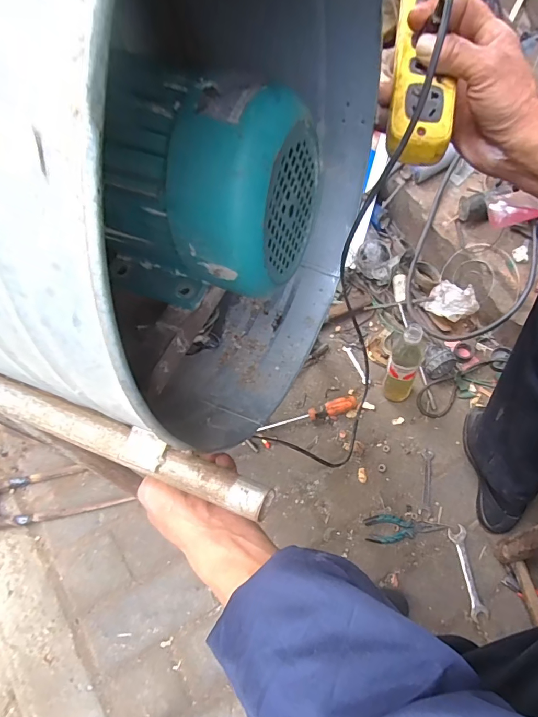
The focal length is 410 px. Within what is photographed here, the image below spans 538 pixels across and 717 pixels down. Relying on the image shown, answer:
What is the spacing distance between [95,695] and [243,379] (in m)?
0.667

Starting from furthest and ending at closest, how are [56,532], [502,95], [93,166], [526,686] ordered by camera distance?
[56,532], [502,95], [526,686], [93,166]

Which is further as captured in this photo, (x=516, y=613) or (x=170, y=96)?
(x=516, y=613)

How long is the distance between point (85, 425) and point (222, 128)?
21.0 cm

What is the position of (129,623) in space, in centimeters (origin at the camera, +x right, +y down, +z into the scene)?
(-25.2, 50.4, 72.6)

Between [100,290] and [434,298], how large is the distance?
967 mm

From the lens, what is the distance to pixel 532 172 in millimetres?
382

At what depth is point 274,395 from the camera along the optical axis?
18.30 inches

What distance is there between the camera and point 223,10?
466mm

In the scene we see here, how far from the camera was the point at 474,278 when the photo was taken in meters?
0.915

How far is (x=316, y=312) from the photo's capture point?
52.4 centimetres

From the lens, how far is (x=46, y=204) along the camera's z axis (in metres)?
0.184

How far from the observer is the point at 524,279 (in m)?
0.857

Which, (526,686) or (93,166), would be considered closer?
(93,166)

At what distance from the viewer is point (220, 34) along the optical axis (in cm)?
48.8

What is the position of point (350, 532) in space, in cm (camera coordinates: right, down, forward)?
(16.9, 35.8, 74.8)

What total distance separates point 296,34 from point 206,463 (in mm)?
405

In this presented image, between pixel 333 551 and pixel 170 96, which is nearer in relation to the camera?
pixel 170 96

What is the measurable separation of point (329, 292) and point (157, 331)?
0.225 metres

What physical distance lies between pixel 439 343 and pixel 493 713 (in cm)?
85.3

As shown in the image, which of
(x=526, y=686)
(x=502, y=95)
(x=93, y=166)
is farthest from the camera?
(x=502, y=95)

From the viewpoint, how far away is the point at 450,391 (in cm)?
88.7

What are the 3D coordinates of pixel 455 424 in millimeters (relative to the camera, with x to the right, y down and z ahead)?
(423, 156, 842)
